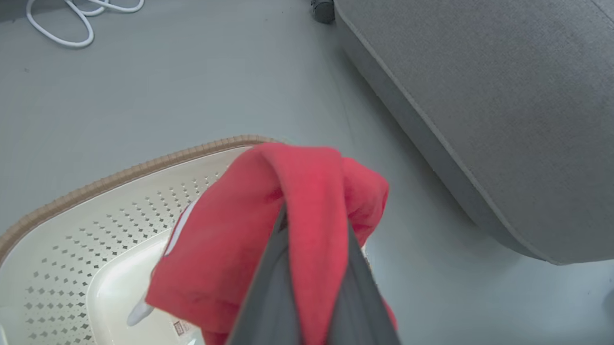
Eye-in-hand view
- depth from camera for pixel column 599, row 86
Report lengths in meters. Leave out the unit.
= 0.240
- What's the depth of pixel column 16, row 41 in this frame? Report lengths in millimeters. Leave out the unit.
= 464
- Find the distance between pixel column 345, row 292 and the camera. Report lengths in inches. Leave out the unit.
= 2.5
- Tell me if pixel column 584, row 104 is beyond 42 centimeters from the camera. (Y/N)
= N
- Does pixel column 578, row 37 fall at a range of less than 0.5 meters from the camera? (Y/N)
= Y
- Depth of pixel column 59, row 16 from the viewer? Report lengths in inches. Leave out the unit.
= 19.6
